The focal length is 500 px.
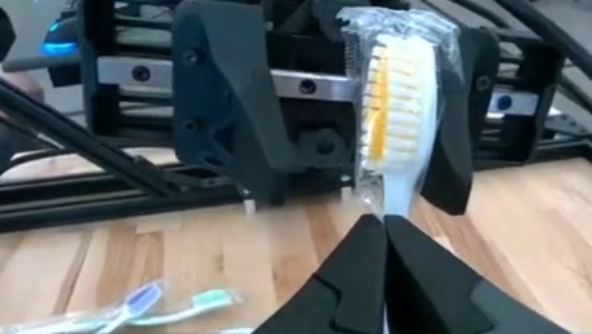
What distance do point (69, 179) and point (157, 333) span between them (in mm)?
262

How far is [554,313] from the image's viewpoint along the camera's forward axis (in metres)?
0.400

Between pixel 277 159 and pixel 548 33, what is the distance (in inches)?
5.01

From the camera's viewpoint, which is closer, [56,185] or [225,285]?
[225,285]

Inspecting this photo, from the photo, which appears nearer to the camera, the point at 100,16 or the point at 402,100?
the point at 402,100

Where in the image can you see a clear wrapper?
(397, 86)

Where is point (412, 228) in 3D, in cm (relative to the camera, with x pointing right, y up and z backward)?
(2.3, -1.2, -9.6)

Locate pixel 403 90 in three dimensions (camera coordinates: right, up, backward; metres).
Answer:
(0.025, 0.018, -0.112)

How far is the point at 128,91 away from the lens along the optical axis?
0.622ft

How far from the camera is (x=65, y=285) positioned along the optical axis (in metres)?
0.473

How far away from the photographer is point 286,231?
517mm

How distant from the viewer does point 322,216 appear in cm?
53.6

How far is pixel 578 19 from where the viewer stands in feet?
13.331

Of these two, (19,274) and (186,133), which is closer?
(186,133)

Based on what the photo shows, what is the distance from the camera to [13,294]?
1.537 ft

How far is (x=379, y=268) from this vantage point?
7.7 centimetres

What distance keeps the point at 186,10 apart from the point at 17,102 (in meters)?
0.389

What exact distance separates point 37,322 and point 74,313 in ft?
0.094
